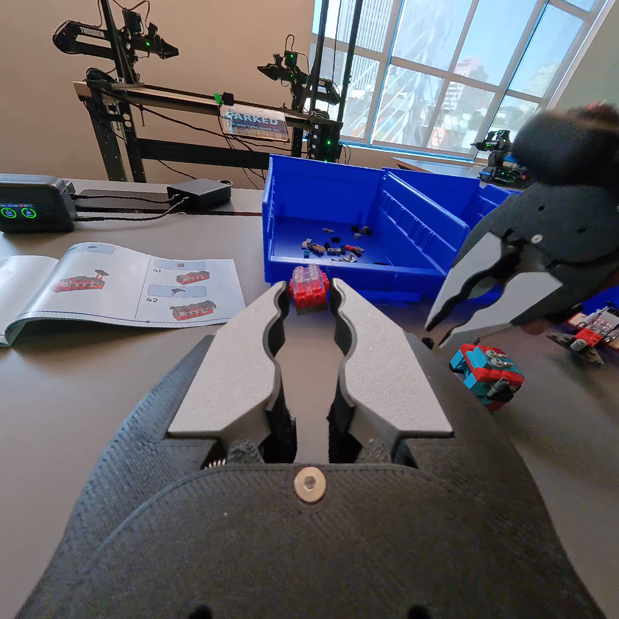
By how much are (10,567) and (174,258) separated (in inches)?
11.36

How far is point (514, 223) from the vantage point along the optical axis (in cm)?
20.2

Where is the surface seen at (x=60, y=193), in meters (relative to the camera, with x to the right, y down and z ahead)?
(-0.311, -0.145, 0.324)

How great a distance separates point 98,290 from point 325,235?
0.337 m

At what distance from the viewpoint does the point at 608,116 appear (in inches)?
4.36

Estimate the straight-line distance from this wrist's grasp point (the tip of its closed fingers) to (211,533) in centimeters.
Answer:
12.2

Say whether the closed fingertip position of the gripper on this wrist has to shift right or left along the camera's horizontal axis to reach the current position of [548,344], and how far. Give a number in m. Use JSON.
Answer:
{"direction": "right", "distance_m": 0.279}

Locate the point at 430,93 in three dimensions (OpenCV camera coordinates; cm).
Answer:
(123.8, -222.1, 266.4)

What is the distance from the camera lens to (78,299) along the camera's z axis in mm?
221

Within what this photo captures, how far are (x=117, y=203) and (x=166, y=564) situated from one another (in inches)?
21.74

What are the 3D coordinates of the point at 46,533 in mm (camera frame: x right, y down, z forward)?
(-127, 108, 125)

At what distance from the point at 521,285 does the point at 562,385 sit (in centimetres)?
13.8

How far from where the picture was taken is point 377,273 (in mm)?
277

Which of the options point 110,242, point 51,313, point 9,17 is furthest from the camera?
point 9,17

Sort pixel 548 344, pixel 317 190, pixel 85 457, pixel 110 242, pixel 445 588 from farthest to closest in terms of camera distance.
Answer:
pixel 317 190
pixel 110 242
pixel 548 344
pixel 85 457
pixel 445 588

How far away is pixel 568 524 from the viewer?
160 millimetres

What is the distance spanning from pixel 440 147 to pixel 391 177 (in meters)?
3.398

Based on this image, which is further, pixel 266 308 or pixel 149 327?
pixel 149 327

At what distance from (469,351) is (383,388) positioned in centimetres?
16.6

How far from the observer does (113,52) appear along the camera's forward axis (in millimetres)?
1062

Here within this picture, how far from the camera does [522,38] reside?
2610 millimetres

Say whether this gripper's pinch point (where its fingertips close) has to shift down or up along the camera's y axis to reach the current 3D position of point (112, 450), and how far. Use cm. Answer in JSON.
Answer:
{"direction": "down", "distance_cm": 4.9}

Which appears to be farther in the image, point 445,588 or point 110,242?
point 110,242

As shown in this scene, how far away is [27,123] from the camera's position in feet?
5.948

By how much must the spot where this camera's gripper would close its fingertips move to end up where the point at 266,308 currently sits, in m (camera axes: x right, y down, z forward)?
(-0.018, 0.016, -0.044)

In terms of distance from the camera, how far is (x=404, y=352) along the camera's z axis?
0.086 m

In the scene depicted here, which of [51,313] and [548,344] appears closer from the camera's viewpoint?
[51,313]
